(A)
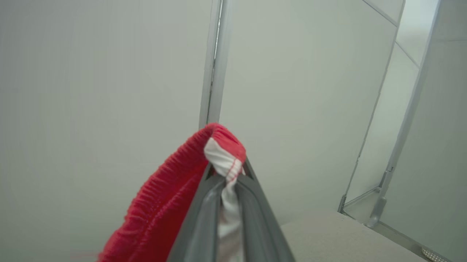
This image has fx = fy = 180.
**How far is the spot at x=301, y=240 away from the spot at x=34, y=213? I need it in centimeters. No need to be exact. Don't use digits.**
sixty-nine centimetres

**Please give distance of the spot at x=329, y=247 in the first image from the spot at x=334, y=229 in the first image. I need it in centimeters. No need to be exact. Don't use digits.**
eleven centimetres

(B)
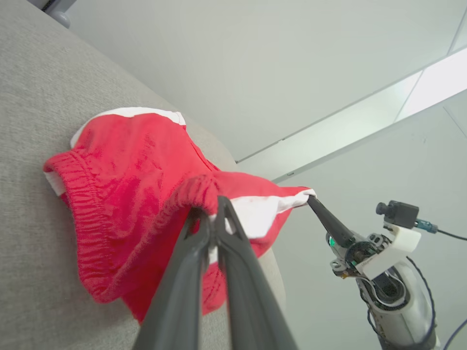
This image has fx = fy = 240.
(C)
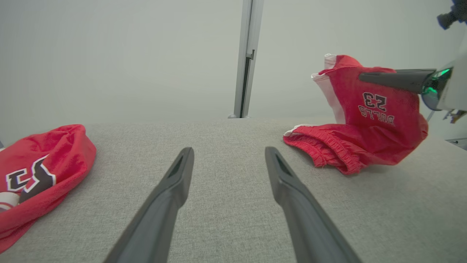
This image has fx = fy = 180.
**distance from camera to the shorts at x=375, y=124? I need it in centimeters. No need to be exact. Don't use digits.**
twenty-seven centimetres

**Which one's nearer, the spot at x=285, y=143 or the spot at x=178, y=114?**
the spot at x=285, y=143

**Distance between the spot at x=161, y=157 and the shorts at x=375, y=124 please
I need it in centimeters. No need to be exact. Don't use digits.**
thirty-four centimetres

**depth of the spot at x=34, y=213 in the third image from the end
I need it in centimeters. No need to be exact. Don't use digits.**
thirty-nine centimetres

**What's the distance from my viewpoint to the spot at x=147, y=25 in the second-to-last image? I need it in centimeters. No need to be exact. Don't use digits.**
fifty-seven centimetres

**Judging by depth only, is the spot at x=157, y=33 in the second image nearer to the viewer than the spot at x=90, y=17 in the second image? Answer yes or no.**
no

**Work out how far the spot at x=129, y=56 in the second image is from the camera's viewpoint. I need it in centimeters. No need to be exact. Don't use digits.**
sixty-two centimetres

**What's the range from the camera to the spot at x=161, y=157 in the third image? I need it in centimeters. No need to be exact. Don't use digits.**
twenty-eight centimetres

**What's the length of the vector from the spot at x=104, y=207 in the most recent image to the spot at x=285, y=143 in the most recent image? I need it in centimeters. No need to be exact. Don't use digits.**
twenty-nine centimetres

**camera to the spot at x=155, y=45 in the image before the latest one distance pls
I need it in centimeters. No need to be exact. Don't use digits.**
sixty-two centimetres

